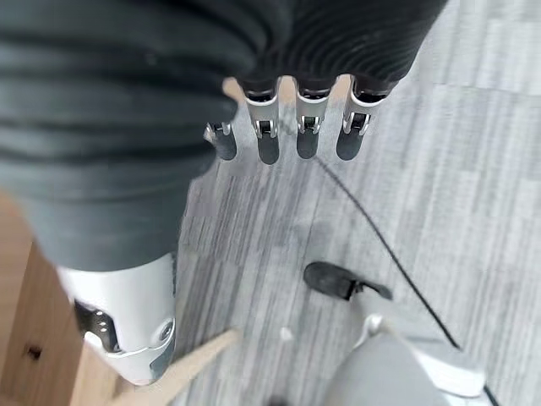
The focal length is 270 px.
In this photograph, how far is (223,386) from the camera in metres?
0.614

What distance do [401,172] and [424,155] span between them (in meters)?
0.058

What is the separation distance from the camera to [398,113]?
59.7cm

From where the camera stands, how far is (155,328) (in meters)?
0.069

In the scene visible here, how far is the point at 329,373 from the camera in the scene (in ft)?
1.839

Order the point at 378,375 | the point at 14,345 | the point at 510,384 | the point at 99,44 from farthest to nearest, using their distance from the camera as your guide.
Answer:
the point at 14,345 > the point at 510,384 > the point at 378,375 > the point at 99,44

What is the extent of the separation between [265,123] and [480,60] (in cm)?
69.2

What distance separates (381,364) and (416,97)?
1.928 feet

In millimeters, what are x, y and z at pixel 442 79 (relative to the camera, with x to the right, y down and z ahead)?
(406, -301, 583)

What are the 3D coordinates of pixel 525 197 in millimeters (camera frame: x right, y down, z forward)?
(529, -37, 520)

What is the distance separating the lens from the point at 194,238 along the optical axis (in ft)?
2.225

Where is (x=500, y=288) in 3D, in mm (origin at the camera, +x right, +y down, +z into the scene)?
(469, 138, 510)

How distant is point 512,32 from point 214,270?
0.850 meters

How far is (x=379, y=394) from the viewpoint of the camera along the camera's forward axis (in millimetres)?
201

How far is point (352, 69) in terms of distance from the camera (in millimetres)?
74

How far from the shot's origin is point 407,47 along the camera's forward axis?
70mm

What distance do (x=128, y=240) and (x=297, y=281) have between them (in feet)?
1.927

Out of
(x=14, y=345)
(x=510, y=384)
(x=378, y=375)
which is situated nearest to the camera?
(x=378, y=375)

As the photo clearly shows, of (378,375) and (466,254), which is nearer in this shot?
(378,375)

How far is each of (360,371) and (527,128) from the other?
0.635m

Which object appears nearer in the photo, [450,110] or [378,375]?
[378,375]

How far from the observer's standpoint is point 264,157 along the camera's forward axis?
7.62 inches

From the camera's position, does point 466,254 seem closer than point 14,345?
Yes
